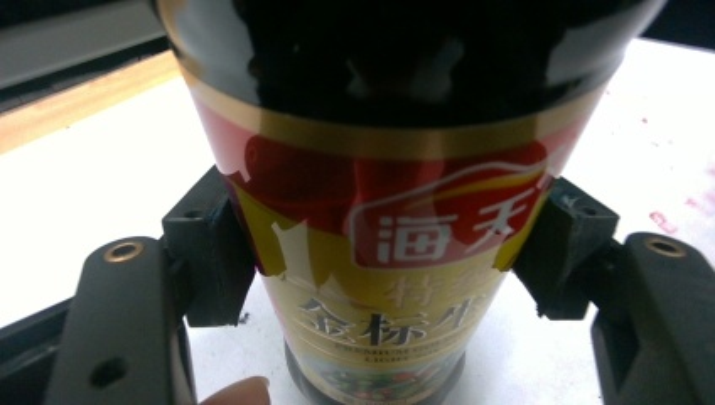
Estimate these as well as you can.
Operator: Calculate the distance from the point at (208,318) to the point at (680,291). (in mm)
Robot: 90
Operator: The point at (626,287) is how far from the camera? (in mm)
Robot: 68
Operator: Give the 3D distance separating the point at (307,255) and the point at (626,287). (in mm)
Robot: 59
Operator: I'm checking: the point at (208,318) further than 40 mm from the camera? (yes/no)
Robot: yes
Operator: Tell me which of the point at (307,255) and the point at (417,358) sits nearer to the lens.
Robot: point at (307,255)
